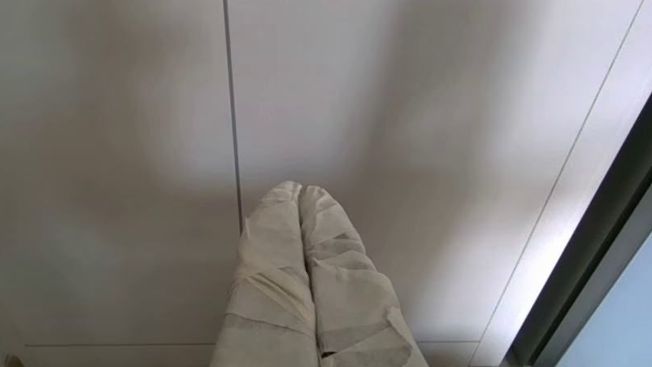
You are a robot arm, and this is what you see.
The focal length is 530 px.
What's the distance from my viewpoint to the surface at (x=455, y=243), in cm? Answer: Roughly 88.6 cm from the viewpoint.
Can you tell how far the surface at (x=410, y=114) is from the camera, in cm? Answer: 71.1 cm or so.
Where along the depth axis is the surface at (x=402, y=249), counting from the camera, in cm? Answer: 88.2 cm.
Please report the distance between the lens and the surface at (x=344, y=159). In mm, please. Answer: Maybe 745 mm.
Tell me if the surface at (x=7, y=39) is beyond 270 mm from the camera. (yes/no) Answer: yes
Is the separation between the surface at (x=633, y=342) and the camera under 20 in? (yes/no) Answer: no
